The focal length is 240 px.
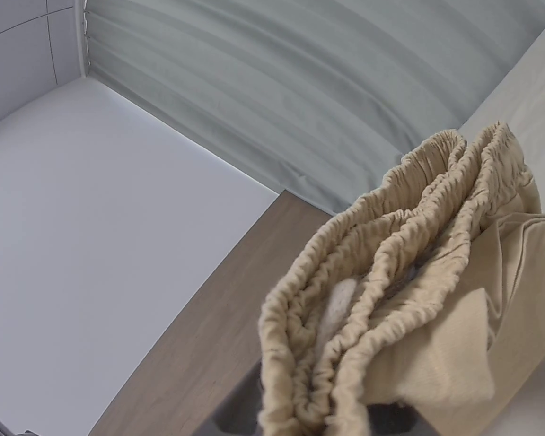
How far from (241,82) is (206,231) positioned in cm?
74.5

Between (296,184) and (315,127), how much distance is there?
0.357 metres

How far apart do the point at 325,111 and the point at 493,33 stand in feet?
2.380

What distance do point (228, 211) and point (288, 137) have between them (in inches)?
19.31

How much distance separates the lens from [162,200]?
123.9 cm

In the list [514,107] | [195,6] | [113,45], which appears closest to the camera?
[514,107]

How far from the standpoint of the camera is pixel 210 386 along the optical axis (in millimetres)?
771

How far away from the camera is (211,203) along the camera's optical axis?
129.6 centimetres

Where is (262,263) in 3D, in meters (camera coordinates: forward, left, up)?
(1.107, 0.048, -0.206)

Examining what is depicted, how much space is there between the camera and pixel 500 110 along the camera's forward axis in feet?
1.519

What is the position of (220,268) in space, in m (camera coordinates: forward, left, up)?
(1.060, 0.230, -0.219)

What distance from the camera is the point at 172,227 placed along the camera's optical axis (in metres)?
1.161

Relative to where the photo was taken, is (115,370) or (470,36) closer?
(470,36)

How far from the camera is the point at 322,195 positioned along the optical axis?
1.308 m

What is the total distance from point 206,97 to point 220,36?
0.346 m

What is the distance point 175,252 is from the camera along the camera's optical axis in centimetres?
109.3

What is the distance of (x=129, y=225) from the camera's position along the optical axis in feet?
3.659

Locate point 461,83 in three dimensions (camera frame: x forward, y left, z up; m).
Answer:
(0.639, -0.653, 0.486)

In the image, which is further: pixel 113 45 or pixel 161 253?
pixel 113 45

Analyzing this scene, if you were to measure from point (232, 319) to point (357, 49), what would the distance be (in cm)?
114.5

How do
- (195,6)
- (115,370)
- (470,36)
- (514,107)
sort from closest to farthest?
(514,107), (470,36), (115,370), (195,6)

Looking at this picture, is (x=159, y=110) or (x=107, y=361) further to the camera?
(x=159, y=110)

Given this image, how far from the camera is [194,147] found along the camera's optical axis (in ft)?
4.939
